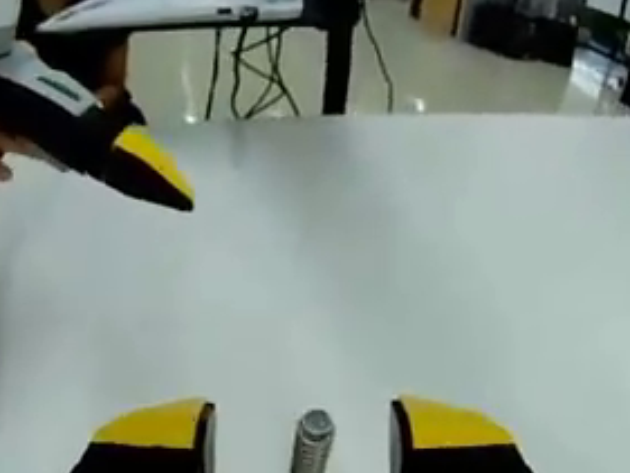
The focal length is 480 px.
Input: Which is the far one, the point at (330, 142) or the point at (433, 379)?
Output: point at (330, 142)
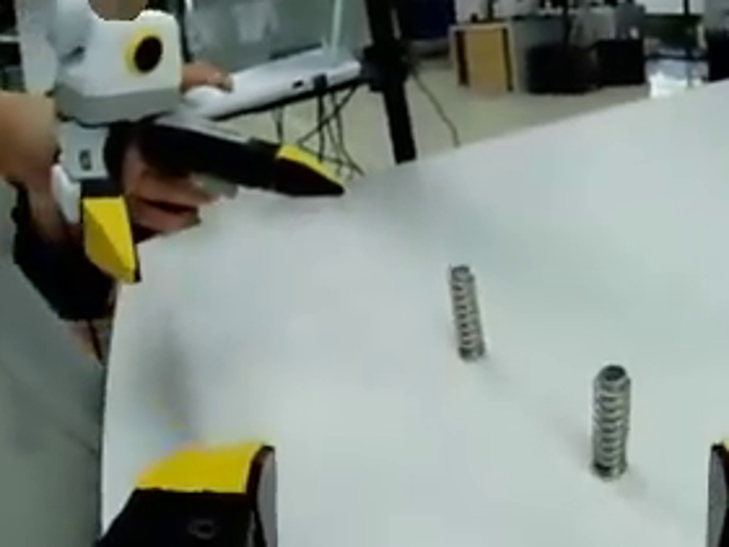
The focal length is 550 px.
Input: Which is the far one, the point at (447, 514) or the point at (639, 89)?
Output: point at (639, 89)
